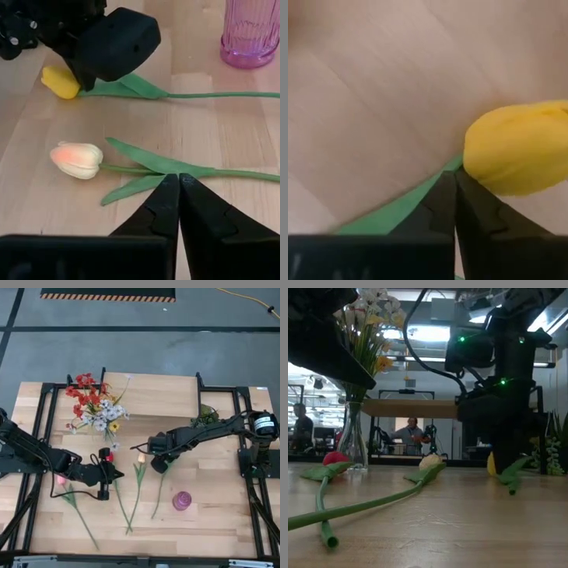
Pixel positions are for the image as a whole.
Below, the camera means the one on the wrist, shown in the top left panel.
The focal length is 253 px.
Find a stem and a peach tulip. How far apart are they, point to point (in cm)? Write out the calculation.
Stem: pixel (253, 94), depth ~ 27.0 cm
Peach tulip: pixel (77, 159), depth ~ 22.8 cm
Offset across the image ~ 18.9 cm
Depth offset = 27.0 - 22.8 = 4.2 cm
Straight-line distance = sqrt(offset across the image**2 + depth offset**2) = sqrt(18.9**2 + 4.2**2) = 19.4 cm
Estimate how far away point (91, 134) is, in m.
0.278
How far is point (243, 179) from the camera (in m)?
0.220
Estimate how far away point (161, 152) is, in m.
0.249
